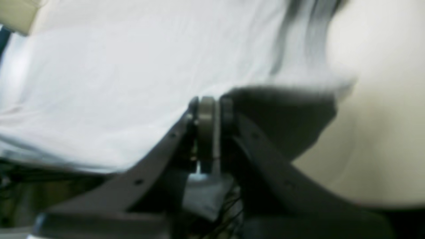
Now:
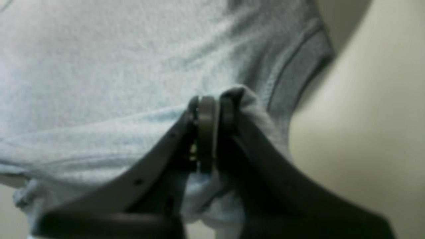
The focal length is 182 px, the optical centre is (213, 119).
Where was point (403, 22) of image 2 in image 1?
out of view
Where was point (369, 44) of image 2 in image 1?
out of view
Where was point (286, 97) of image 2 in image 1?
out of view
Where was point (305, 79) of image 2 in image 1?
out of view
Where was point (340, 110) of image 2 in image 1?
out of view
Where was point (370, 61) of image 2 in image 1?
out of view
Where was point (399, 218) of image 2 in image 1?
out of view
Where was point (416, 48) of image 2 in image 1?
out of view
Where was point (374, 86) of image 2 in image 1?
out of view
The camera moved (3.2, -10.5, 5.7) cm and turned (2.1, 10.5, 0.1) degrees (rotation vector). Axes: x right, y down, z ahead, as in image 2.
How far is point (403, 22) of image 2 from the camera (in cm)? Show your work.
In image 1: out of view, so can't triangulate
Depth by eye ≈ 12.5 cm
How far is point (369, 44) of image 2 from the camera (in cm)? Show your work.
In image 1: out of view, so can't triangulate
Depth by eye ≈ 12.8 cm
